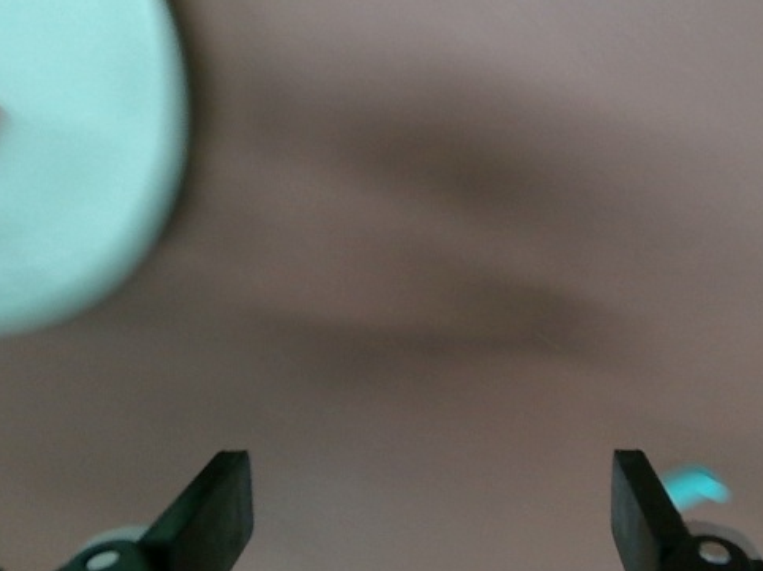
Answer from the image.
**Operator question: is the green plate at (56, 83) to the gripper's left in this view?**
Yep

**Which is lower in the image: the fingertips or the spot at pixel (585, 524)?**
The spot at pixel (585, 524)

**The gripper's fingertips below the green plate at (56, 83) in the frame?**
Yep

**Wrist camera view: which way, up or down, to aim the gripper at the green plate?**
Up

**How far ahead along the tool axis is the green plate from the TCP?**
Around 6.6 cm

